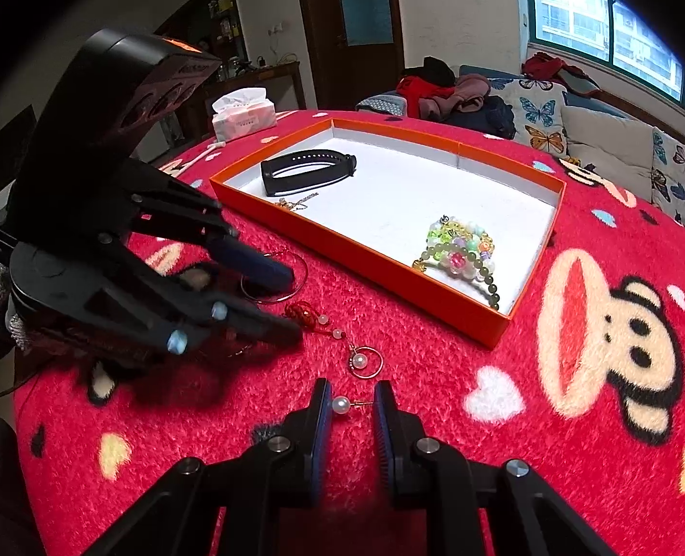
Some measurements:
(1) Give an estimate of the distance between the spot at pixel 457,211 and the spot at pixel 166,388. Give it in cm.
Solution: 25.0 centimeters
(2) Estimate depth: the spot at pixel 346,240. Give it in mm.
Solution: 174 millimeters
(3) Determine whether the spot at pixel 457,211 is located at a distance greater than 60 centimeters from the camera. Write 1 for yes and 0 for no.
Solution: 0
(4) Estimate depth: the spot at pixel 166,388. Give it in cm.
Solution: 14.6 centimeters
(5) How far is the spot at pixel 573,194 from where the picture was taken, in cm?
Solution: 24.7 centimeters
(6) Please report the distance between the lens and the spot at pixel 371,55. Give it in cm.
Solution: 191.7 centimeters
